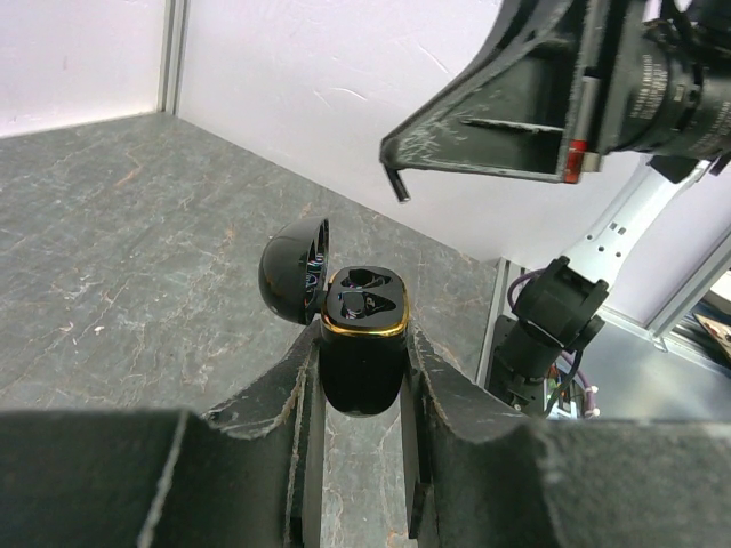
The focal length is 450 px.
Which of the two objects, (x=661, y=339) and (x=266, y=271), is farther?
(x=661, y=339)

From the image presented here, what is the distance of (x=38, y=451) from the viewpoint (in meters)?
0.032

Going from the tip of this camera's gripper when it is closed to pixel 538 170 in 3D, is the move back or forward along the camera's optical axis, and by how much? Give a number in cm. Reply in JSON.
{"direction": "forward", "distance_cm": 6.9}

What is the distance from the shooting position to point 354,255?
0.663 meters

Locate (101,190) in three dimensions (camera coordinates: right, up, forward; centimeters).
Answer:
(-35.4, 11.3, 58.0)

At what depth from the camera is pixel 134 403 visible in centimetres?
36.0

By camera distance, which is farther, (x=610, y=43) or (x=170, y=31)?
(x=170, y=31)

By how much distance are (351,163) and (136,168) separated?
14.15 inches

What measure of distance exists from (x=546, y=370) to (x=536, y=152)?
1.248 feet

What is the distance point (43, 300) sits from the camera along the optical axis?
16.13 inches

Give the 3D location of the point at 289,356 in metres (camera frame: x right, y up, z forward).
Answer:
(-0.021, -0.020, 0.112)

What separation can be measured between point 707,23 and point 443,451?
0.889 feet

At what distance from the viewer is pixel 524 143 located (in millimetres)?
218

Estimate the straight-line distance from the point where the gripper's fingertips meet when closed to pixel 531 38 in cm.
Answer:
15.5

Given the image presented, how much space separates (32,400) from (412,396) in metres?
0.359

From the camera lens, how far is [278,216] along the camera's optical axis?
0.680 metres

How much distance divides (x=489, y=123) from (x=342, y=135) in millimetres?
642

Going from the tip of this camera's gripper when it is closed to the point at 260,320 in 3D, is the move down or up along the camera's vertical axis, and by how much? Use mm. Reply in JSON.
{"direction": "down", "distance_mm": 29}

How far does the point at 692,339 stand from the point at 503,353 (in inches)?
19.58

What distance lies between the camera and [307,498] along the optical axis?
3.25 inches

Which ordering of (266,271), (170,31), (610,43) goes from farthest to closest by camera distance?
(170,31) > (610,43) > (266,271)

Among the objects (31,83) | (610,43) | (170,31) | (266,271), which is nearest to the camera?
(266,271)

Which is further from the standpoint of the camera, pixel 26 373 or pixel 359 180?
pixel 359 180

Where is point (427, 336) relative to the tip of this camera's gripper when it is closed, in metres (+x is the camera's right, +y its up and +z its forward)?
(0.072, -0.057, 0.416)

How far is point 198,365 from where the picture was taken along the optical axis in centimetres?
41.0

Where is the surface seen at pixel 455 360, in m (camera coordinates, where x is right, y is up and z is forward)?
(0.101, -0.102, 0.544)

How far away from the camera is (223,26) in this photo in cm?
80.1
